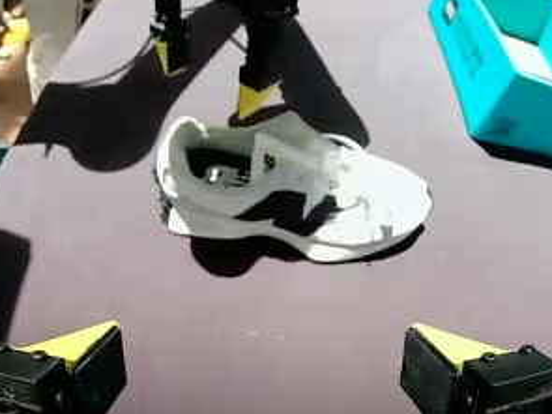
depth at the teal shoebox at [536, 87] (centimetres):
42.7
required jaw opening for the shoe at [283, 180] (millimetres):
117
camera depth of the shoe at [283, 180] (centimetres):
35.8
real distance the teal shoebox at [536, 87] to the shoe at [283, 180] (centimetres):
37.5
